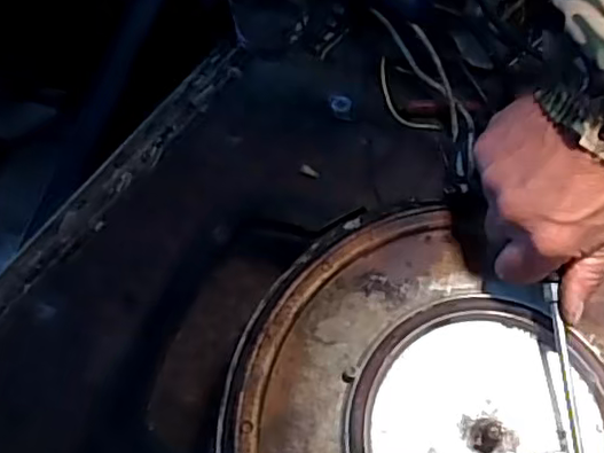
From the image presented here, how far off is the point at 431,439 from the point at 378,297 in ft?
0.301

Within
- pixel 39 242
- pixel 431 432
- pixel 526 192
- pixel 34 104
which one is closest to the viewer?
pixel 526 192

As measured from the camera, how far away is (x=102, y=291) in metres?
0.534

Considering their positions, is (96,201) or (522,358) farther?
(96,201)

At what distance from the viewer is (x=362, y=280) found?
45.0 cm

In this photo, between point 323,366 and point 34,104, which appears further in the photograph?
point 34,104

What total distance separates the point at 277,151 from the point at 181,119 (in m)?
0.096

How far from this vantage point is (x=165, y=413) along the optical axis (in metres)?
0.492

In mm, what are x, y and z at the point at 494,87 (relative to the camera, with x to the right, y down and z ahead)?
(164, -118, 575)

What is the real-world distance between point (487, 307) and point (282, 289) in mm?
130

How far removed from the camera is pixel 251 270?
1.726ft

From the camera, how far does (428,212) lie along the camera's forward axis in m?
0.463

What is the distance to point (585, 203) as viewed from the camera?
0.361 m

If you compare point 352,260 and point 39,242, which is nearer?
point 352,260

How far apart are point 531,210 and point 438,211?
98mm

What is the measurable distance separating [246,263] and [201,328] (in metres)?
0.059

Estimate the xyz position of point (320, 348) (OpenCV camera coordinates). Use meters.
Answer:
(0.012, 0.076, 0.434)

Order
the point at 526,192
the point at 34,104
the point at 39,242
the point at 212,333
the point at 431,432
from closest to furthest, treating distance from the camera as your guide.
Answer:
the point at 526,192 < the point at 431,432 < the point at 212,333 < the point at 39,242 < the point at 34,104

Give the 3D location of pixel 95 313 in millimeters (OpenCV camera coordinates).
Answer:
(-153, 64, 525)

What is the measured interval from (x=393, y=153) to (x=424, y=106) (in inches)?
1.93

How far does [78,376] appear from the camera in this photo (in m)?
0.505

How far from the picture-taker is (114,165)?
1.960 ft

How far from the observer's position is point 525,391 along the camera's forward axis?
0.420 m
